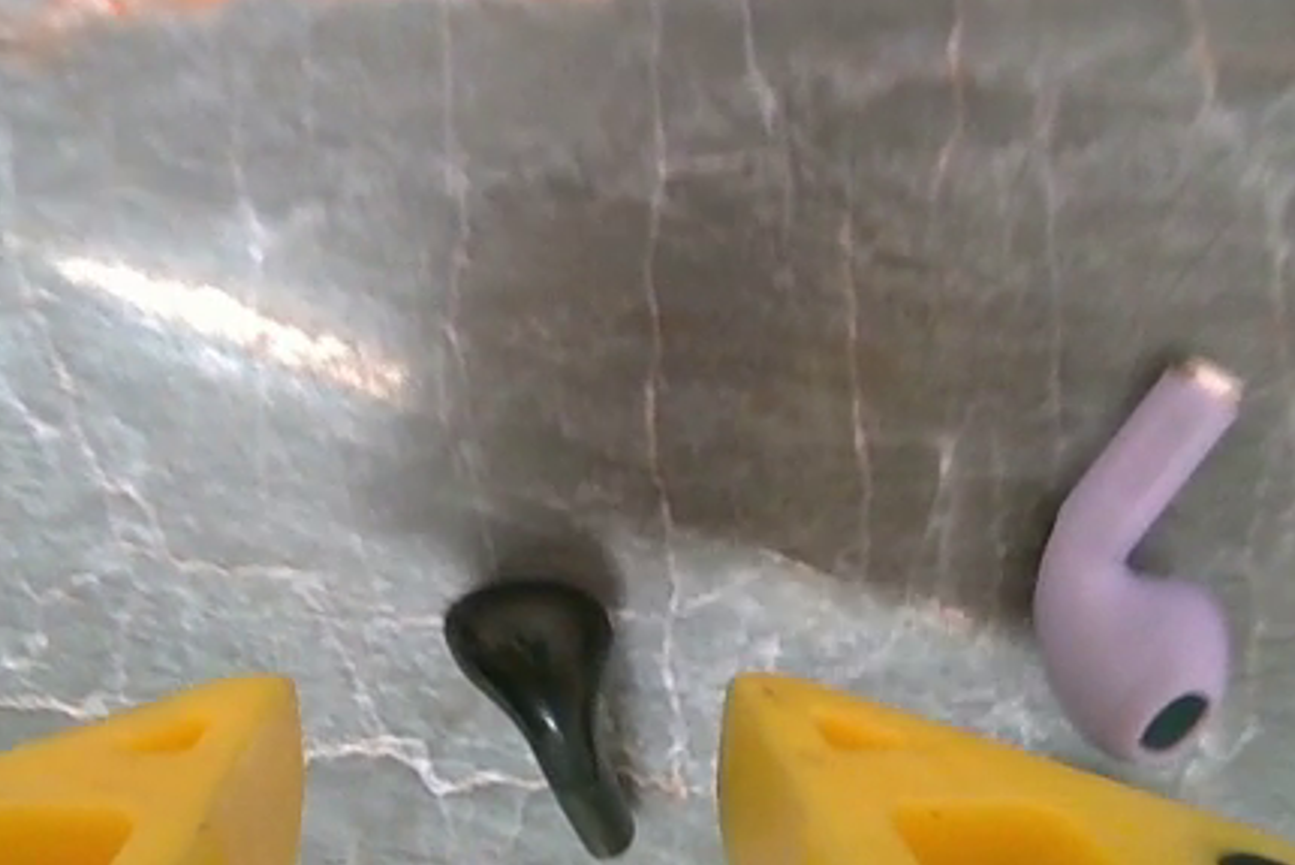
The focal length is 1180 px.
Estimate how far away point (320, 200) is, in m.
0.112
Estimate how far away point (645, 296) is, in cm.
10.8
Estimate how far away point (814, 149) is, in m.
0.101
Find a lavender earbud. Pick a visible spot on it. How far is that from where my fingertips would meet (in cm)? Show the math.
Where the fingertips would meet: at (510, 725), depth: about 9.3 cm
Lavender earbud: at (1133, 640), depth: about 9.4 cm
Ahead = object depth - fingertip depth = 9.4 - 9.3 = 0.1 cm
Right of the fingertips: about 5.0 cm
Down from the fingertips: about -0.7 cm
Total distance = sqrt(ahead^2 + right^2 + down^2) = sqrt(0.1^2 + 5.0^2 + (-0.7)^2) = 5.0 cm
